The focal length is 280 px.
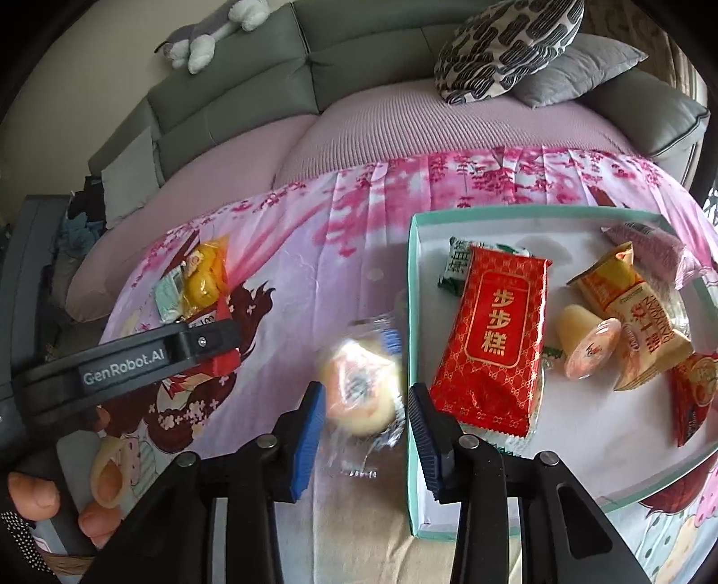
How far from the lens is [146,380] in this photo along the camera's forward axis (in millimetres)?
73

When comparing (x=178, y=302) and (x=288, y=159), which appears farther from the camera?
(x=288, y=159)

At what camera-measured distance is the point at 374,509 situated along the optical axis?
0.460 feet

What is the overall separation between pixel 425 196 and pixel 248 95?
0.912 metres

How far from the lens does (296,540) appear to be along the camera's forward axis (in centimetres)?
13.7

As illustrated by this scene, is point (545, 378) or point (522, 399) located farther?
point (545, 378)

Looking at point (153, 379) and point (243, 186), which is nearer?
point (153, 379)

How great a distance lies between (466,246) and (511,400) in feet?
0.384

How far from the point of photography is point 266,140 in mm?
618

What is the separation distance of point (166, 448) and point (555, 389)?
1.103 feet

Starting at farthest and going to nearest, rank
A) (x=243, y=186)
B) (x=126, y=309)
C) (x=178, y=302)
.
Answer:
(x=243, y=186)
(x=126, y=309)
(x=178, y=302)

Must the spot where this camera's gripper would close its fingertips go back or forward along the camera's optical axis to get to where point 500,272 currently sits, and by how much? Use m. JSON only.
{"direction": "forward", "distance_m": 0.029}

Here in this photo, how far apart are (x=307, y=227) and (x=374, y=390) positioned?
8.65 inches

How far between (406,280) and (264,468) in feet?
0.596

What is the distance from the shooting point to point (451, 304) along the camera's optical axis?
7.75 inches

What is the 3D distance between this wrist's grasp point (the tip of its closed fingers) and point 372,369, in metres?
0.021

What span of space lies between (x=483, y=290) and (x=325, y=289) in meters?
0.138

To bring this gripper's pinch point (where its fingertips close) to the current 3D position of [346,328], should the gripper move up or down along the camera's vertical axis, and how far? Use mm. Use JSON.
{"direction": "up", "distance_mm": 27}

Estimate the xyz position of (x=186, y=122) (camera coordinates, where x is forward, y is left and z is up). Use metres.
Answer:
(0.747, 0.732, 0.800)

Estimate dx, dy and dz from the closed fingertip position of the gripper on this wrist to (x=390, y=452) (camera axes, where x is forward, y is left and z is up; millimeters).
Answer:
(29, -15, -48)

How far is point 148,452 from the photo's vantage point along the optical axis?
0.201 metres

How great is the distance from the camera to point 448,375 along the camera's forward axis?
143 millimetres

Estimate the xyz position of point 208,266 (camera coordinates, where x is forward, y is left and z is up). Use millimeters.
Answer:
(263, 169, 55)

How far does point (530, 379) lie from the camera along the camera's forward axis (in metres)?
0.125

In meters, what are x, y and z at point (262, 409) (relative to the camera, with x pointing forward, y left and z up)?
(0.199, 0.080, -0.073)

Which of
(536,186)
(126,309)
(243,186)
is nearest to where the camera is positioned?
(536,186)

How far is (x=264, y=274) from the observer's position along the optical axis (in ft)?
0.917
